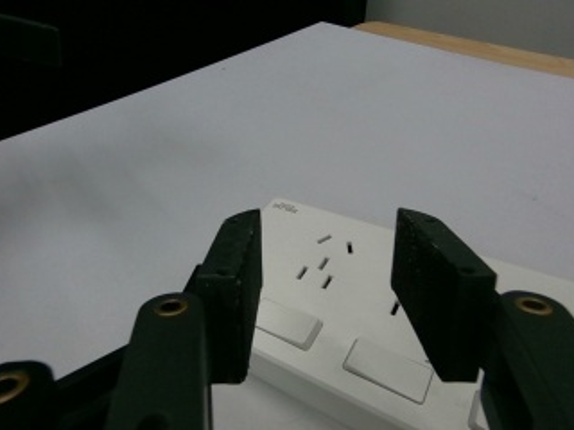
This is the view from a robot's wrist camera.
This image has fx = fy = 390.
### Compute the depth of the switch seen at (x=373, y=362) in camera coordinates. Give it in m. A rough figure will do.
About 0.14 meters.

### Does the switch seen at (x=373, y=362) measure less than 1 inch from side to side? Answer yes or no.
Yes.

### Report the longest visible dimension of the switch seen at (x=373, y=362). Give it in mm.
About 28 millimeters.

